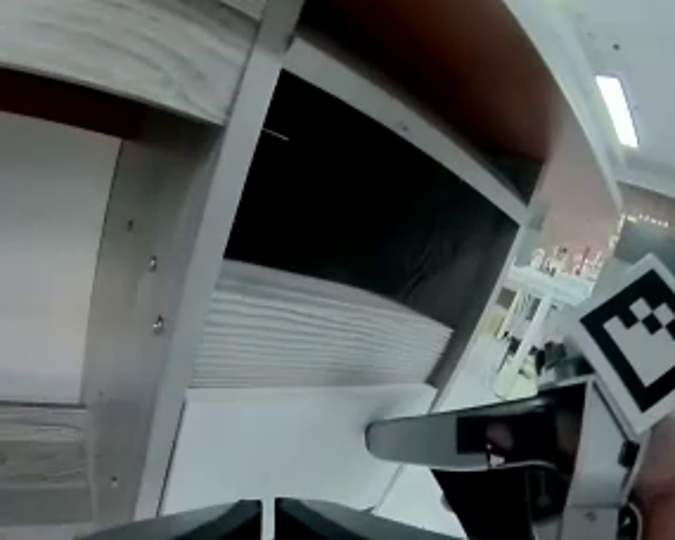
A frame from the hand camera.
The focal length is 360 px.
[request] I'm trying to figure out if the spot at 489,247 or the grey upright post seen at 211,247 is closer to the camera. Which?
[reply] grey upright post seen at 211,247
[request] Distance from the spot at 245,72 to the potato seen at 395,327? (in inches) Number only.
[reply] No potato visible
